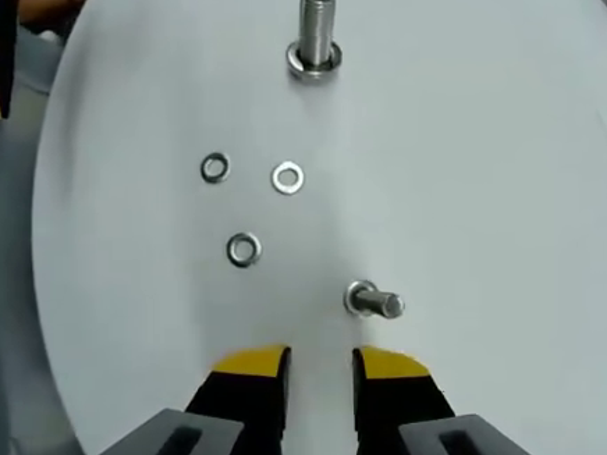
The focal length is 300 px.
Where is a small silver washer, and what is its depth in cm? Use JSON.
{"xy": [240, 259], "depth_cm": 15.8}
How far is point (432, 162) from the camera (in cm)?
17.2
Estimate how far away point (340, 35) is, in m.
0.194
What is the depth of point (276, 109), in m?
0.178
